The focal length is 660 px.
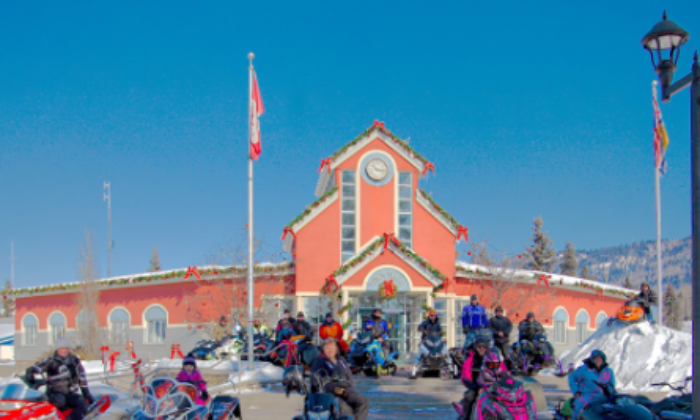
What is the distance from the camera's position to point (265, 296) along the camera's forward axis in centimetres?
2552

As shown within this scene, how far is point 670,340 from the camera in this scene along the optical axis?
16127 millimetres

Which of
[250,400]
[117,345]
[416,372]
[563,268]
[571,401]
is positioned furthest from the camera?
[563,268]

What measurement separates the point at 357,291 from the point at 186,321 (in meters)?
8.05

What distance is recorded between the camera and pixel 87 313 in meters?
29.1

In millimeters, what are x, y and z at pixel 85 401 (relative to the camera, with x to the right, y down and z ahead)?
(-4119, 3006, 10357)

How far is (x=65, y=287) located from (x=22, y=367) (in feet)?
29.5

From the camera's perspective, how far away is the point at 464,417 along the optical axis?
30.6ft

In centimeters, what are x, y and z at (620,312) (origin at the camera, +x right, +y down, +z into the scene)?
(735, 278, 1739)

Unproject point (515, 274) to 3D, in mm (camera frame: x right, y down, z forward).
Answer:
(7129, 2789, 27923)

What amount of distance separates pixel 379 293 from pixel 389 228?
335 cm

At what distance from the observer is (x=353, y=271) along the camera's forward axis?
2410 cm

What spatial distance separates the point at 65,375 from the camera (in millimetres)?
10038

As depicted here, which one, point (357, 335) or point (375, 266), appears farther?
point (375, 266)

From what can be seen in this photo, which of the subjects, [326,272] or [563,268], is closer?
[326,272]

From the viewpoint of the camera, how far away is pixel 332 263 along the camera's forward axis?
2600 centimetres

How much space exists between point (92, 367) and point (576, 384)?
1659cm

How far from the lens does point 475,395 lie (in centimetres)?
915

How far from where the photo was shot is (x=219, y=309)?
27.1 meters

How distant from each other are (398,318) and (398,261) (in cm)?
235

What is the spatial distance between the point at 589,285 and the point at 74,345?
22408 millimetres

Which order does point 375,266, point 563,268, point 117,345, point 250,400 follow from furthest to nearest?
point 563,268 → point 117,345 → point 375,266 → point 250,400

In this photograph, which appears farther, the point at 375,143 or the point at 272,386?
the point at 375,143
